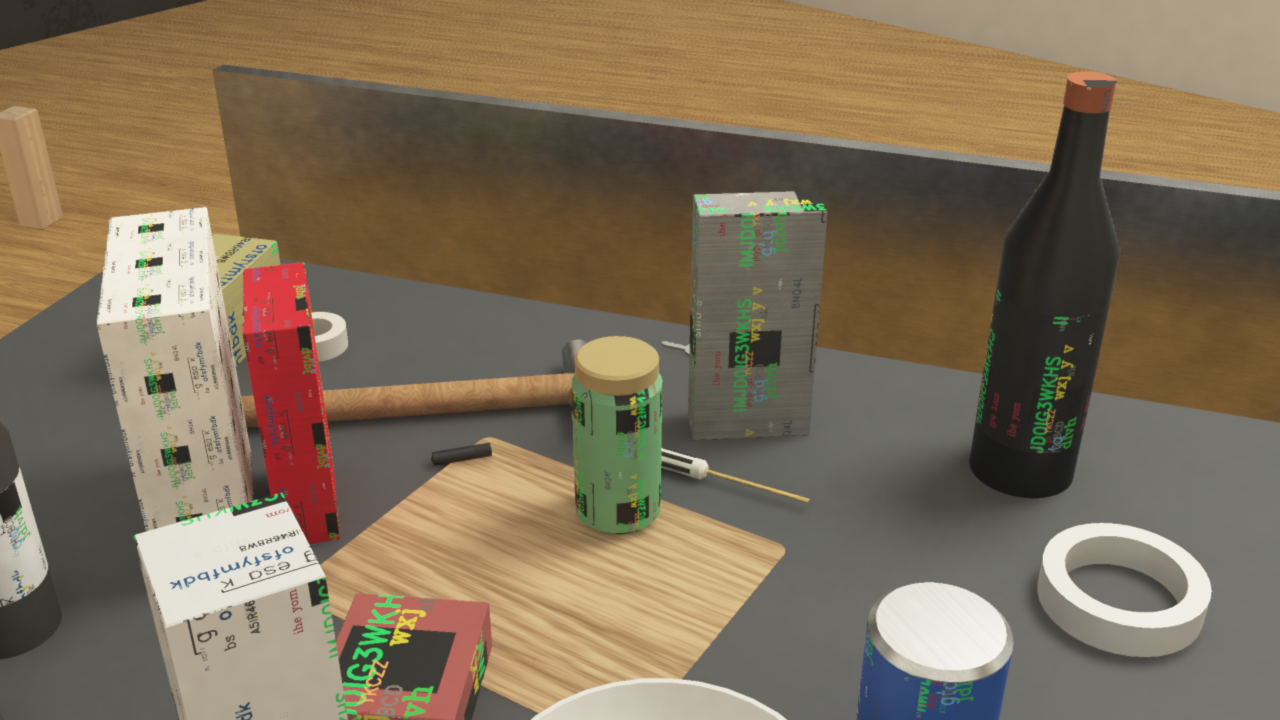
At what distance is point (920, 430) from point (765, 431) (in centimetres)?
12.3

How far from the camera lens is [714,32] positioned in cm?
421.4

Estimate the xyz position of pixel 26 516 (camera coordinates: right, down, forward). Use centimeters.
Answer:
(-36.9, 9.4, 79.5)

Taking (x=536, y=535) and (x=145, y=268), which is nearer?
(x=145, y=268)

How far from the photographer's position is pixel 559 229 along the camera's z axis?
135.4cm

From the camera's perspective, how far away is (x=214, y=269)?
891 mm

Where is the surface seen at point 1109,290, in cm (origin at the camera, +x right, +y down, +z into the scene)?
(31.5, -4.7, 88.6)

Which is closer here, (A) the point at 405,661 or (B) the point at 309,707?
(B) the point at 309,707

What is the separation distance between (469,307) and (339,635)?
18.73 inches

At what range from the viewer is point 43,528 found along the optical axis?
926 mm

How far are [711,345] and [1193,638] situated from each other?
0.378 meters

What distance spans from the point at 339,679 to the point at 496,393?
1.433 feet

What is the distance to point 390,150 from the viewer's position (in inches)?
54.07

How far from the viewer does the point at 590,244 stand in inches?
53.20

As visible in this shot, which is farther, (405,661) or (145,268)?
(145,268)

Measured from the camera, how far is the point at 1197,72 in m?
3.701

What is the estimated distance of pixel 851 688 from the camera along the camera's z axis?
79.4 centimetres
